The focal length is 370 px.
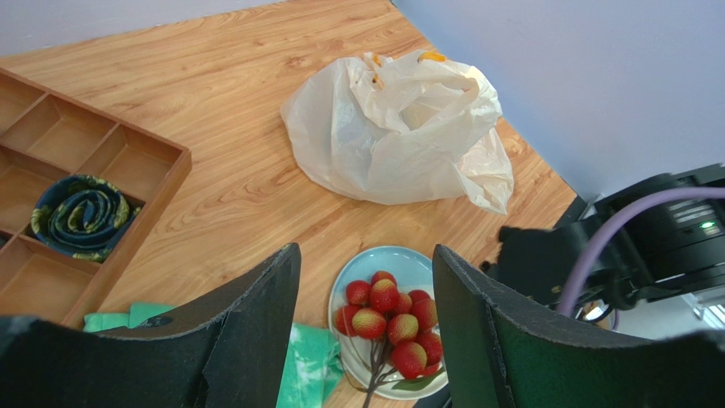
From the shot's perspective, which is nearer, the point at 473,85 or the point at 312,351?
the point at 473,85

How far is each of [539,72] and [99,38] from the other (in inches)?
31.90

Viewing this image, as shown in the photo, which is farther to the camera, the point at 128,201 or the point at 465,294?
the point at 128,201

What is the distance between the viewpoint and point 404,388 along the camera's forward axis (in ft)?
1.534

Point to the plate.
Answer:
[351, 273]

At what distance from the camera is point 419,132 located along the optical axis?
356mm

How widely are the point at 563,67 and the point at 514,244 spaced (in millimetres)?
638

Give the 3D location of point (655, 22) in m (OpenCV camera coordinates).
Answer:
(0.487, -0.313, 0.616)

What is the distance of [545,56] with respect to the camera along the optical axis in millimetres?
758

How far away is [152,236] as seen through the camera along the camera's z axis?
45.4cm

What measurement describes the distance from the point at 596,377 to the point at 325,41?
792 millimetres

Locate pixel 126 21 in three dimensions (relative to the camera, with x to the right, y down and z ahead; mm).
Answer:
(-376, -290, 566)

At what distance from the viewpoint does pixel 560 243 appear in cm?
24.9

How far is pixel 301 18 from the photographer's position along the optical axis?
748mm

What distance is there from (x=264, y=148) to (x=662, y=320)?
0.816m

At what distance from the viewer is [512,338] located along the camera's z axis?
0.227ft

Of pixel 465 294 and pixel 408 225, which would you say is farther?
pixel 408 225

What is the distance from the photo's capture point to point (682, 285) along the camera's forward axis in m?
0.251
